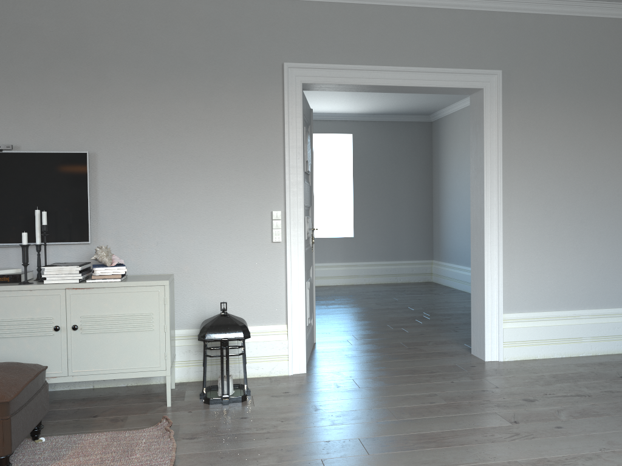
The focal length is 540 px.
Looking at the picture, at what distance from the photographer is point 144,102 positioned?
3.64m

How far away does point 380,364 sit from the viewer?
404cm

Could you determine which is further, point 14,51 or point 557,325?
point 557,325

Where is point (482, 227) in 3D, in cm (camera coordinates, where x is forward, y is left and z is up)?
(410, -131, 2)

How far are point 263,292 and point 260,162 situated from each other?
913 mm

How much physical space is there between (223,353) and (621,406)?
2344 millimetres

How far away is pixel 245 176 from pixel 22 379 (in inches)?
74.7

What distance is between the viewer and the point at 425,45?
3972 millimetres

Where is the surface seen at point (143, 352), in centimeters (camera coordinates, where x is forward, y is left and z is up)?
(317, 99, -72)

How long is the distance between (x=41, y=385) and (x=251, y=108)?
2167 millimetres

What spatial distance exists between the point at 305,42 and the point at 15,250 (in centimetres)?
241

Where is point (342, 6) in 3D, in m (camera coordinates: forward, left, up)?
(3.86, -0.22, 1.60)

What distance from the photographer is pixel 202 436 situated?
2.77 meters

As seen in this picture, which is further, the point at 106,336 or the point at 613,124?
the point at 613,124

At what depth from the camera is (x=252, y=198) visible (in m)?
3.78

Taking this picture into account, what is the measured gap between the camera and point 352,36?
12.7 ft

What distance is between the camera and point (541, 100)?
13.6 ft

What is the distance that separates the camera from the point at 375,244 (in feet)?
28.8

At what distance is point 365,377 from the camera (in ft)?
12.2

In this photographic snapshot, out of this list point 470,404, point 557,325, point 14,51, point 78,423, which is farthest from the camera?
point 557,325

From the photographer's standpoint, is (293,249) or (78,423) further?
(293,249)

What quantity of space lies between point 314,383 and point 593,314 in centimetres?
232

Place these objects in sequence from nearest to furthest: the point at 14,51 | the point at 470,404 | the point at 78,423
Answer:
the point at 78,423, the point at 470,404, the point at 14,51
